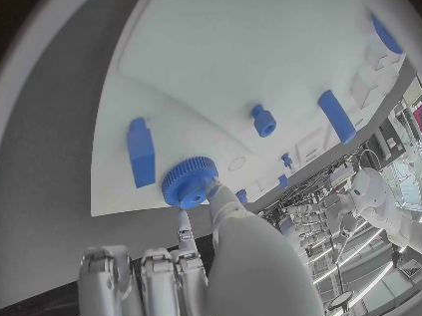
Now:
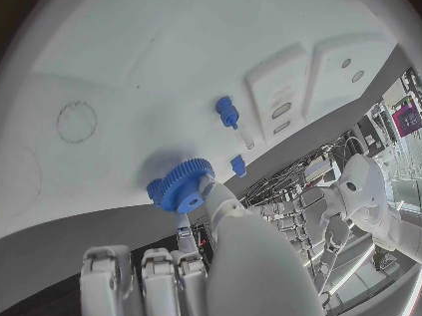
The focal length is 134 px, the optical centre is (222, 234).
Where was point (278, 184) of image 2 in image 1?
[307, 190]
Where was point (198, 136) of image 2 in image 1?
[269, 167]
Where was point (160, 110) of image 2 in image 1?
[261, 158]
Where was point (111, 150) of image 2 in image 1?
[237, 172]
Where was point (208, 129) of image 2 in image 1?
[274, 163]
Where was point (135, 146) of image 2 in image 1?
[245, 171]
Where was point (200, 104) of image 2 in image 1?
[275, 155]
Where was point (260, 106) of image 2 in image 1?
[301, 152]
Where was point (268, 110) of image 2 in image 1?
[304, 152]
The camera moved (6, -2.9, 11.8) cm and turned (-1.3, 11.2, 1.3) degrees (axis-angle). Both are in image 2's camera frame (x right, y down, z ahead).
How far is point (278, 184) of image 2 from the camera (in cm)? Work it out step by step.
In image 1: (307, 190)
Lens distortion: too large to triangulate
Estimated depth ≈ 57.3 cm
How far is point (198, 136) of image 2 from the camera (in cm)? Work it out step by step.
In image 1: (269, 167)
Lens distortion: too large to triangulate
Estimated depth ≈ 11.1 cm
